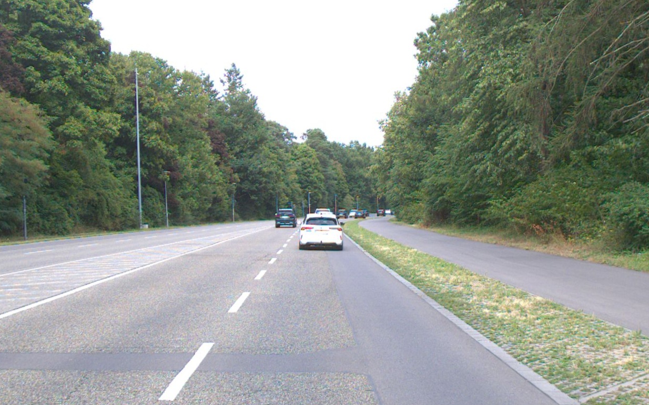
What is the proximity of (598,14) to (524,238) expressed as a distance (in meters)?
11.7

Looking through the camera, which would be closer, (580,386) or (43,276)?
(580,386)

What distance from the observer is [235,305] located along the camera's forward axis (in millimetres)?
13682

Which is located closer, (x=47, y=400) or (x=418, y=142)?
(x=47, y=400)

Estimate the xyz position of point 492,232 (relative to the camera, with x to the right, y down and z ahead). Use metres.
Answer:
(8.70, 1.50, 44.11)

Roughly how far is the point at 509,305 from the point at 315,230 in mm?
19398

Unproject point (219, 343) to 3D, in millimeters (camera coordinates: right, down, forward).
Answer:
(-1231, 1579, 9926)

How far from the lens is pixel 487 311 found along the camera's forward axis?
516 inches

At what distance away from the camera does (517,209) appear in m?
38.4

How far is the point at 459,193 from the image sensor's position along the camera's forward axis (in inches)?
1993

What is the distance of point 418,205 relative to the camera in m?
77.3

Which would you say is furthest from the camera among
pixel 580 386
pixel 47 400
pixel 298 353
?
pixel 298 353

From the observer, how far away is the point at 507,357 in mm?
9228

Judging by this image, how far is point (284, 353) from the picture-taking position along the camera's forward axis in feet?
30.5

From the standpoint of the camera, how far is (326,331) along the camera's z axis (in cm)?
1096

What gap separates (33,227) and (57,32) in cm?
1191

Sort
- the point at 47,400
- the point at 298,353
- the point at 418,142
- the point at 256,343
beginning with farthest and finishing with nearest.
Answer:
the point at 418,142 → the point at 256,343 → the point at 298,353 → the point at 47,400

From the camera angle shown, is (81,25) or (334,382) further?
(81,25)

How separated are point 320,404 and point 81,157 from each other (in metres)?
59.0

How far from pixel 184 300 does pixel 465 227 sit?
127ft

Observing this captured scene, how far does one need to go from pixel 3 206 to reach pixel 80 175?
18492mm

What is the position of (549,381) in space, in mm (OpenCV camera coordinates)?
(2117, 1606, 7966)

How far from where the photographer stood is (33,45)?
174 feet
